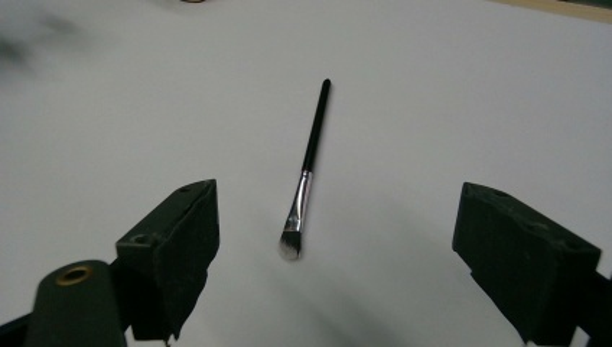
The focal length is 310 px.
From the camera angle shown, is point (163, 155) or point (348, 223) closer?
point (348, 223)

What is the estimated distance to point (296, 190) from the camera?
0.615 ft

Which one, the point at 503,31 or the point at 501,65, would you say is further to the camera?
the point at 503,31

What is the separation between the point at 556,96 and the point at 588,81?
1.25 inches

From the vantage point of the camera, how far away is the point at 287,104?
24.2 centimetres

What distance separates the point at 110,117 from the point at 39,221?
0.317ft

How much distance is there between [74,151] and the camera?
0.228m

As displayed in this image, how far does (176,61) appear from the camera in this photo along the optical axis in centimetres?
30.0

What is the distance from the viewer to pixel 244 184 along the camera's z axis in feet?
0.636

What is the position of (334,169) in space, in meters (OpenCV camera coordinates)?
(0.018, -0.002, 0.196)

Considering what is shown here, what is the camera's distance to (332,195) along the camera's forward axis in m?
0.183

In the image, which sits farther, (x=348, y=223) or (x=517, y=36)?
(x=517, y=36)

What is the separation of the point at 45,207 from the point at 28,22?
0.342m

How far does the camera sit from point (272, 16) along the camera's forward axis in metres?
0.344

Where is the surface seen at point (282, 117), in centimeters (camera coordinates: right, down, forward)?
(-1.7, -4.1, 23.2)

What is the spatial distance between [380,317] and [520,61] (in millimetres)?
238

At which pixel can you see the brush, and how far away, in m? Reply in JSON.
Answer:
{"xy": [306, 169], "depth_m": 0.195}

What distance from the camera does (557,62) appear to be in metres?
0.247
